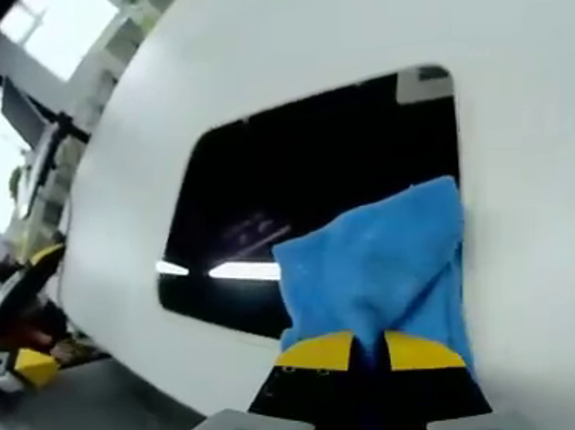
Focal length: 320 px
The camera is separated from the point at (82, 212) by 0.53 m.
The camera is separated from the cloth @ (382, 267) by 0.11 m.
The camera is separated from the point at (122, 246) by 0.34 m.
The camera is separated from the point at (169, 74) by 0.48 m.
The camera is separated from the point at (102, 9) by 3.79 m.
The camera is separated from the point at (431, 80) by 0.16 m.
